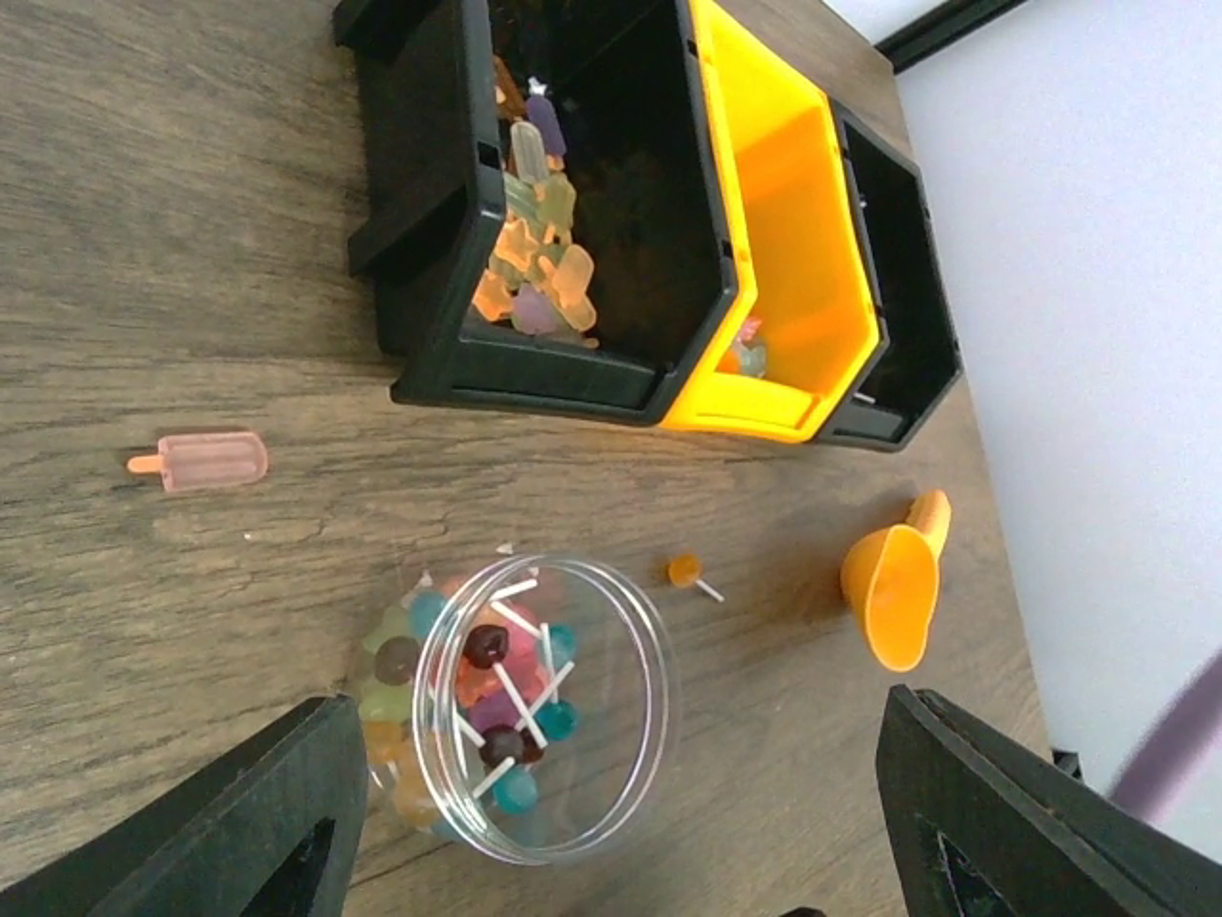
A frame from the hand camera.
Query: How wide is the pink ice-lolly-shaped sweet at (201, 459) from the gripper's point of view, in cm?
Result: I'd estimate 1.5cm.
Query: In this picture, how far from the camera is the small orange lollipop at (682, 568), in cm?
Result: 33.9cm or so.
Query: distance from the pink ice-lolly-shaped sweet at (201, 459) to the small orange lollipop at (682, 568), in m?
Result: Roughly 0.202m.
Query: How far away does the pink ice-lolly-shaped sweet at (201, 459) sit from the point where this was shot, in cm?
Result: Maybe 20.7cm.
